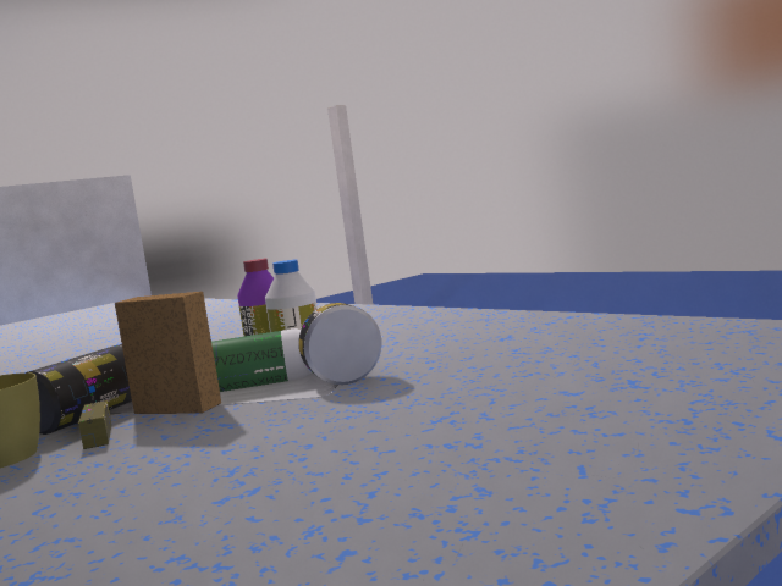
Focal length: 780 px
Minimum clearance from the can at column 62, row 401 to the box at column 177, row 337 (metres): 0.02
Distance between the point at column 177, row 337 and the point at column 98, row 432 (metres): 0.12
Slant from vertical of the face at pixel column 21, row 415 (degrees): 7
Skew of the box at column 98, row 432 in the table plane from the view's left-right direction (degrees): 72
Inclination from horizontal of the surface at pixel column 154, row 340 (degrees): 90
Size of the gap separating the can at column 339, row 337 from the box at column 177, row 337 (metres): 0.09
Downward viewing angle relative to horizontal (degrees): 8
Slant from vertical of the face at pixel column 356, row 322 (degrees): 0
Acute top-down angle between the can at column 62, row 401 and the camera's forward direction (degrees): 29
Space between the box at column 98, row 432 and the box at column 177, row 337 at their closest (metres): 0.03
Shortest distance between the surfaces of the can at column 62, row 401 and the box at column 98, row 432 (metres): 0.01
